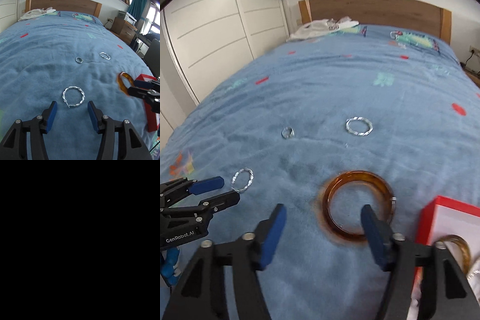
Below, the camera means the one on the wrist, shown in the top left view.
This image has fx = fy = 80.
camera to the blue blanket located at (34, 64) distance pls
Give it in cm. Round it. 15 cm
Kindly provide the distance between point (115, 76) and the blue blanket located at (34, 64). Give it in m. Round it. 0.21 m
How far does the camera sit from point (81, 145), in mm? 87 mm
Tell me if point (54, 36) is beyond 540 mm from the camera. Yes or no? No
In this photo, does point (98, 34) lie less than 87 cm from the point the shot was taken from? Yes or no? Yes
